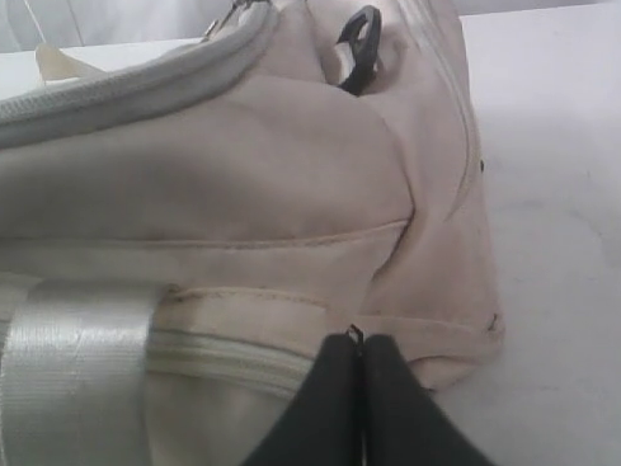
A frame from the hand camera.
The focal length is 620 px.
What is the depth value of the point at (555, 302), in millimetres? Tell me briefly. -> Close to 339 millimeters.
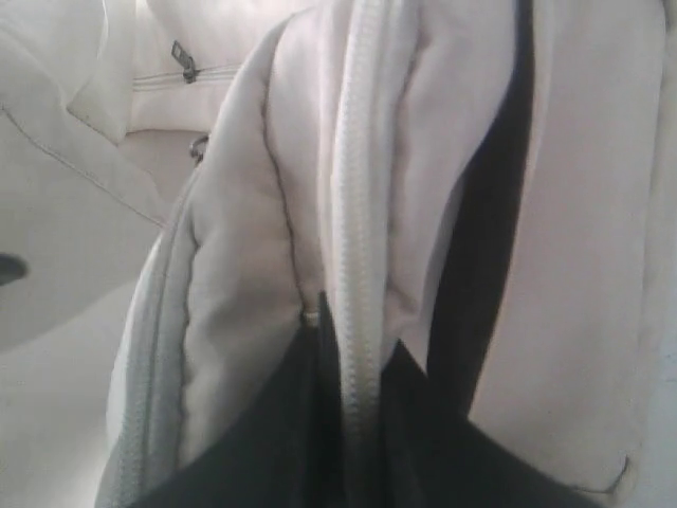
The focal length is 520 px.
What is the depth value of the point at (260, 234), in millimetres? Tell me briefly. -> Close to 131 millimeters.
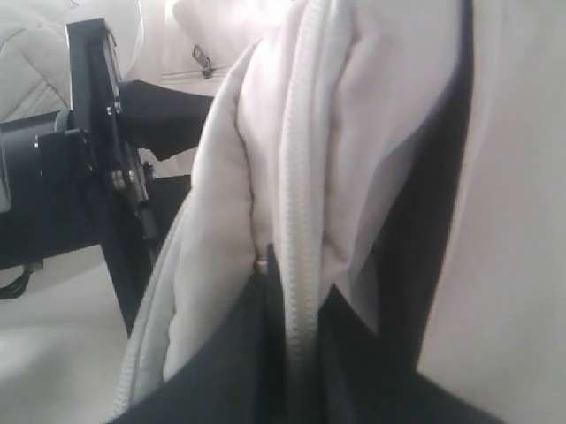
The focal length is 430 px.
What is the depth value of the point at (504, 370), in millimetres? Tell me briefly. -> Close to 210 millimeters.
